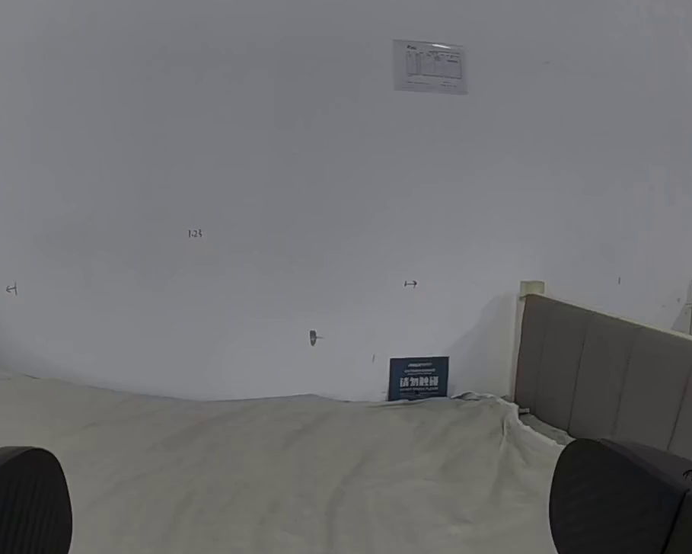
**Question:** How far do you reckon the point at (239, 184) is from the point at (645, 289) in feet? No need to be exact. Tell me briefly.
**Answer:** Somewhere around 5 ft.

**Question:** Is distance camera to the point at (550, 158) smaller than 7 ft? (Y/N)
**Answer:** Y

**Question:** Depth estimate for the point at (239, 184), please. Use feet. No need to be exact. Tell me briefly.
**Answer:** Estimated at 4 ft.

**Question:** What is the depth value of the point at (590, 302) in feet? No need to be exact. Tell me briefly.
**Answer:** 4 ft.

**Question:** How far off is the point at (645, 289) from whoever took this picture in feet? No need to be exact. Tell me briefly.
**Answer:** The point at (645, 289) sits about 4 ft away.

